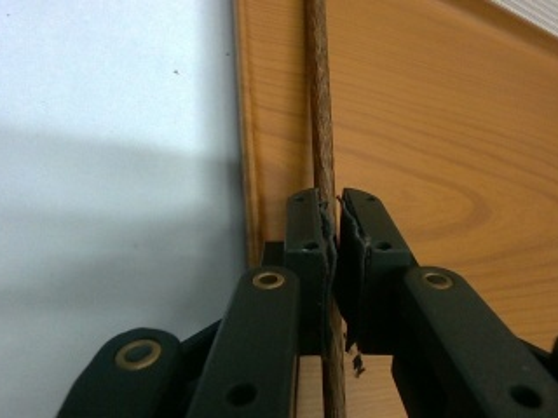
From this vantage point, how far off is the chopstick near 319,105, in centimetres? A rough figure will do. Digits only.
13

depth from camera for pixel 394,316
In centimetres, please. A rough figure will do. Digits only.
8

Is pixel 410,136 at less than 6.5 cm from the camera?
nope

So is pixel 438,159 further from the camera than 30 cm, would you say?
nope

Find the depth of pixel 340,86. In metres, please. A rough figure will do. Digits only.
0.15

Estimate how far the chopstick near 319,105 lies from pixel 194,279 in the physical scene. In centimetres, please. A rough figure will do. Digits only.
7

